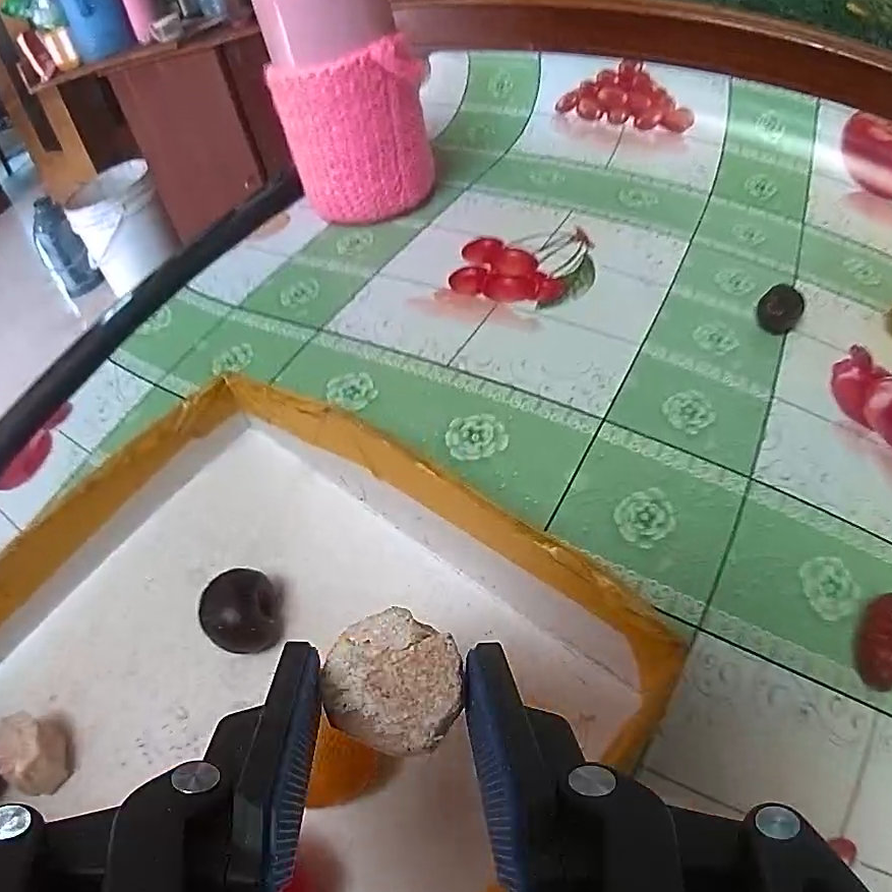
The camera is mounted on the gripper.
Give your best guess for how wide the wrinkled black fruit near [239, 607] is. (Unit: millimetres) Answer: about 25 mm
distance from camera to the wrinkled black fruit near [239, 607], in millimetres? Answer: about 181 mm
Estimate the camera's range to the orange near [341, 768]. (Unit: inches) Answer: about 5.7 in
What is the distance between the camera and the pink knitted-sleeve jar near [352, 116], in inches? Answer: about 10.7 in
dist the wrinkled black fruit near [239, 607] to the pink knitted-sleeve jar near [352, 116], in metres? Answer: about 0.243 m
